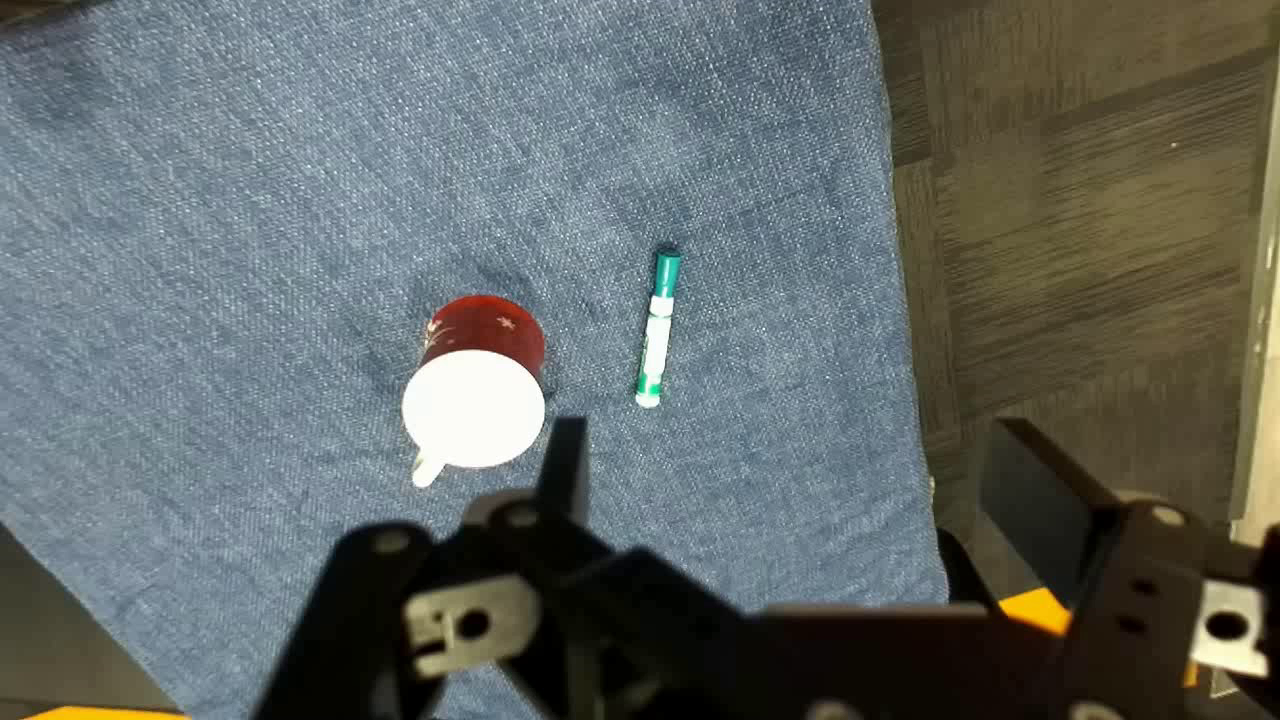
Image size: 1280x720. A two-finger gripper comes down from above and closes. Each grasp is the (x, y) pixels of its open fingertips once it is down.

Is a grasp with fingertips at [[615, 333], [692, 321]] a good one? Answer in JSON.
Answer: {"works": true}

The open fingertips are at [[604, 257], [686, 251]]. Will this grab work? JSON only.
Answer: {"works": false, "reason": "off_balance"}

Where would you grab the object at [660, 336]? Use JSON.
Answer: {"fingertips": [[631, 325], [678, 328]]}

